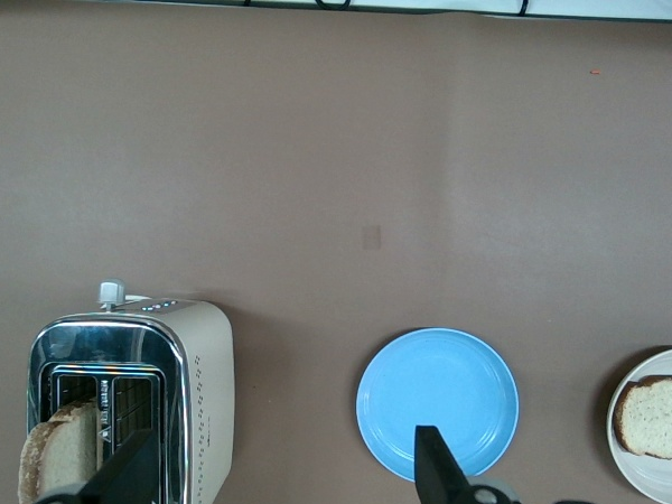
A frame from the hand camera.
What's the left-right separation from the fingertips to the toaster?
Roughly 5.4 inches to the left.
Find the distance between the toaster and the camera.
Maybe 15.2 inches.
Left or right of the gripper: the blue plate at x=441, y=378?
For the blue plate, it's right.
How deep is the blue plate relative to the fingertips, in the gripper's pointing direction?
14.8 inches in the pointing direction.
